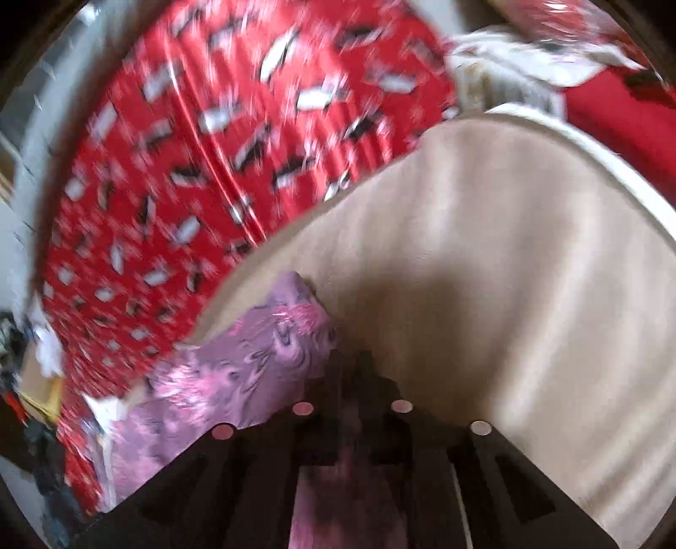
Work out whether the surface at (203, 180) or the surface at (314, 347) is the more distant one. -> That would be the surface at (203, 180).
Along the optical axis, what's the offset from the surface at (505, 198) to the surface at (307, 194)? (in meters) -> The surface at (307, 194) is 0.151 m farther back.
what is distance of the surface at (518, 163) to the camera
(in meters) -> Close to 0.110 m.
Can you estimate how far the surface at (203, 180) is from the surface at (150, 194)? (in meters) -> 0.064 m
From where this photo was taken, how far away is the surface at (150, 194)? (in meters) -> Close to 0.203 m.
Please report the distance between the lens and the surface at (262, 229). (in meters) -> Its depth is about 0.276 m.
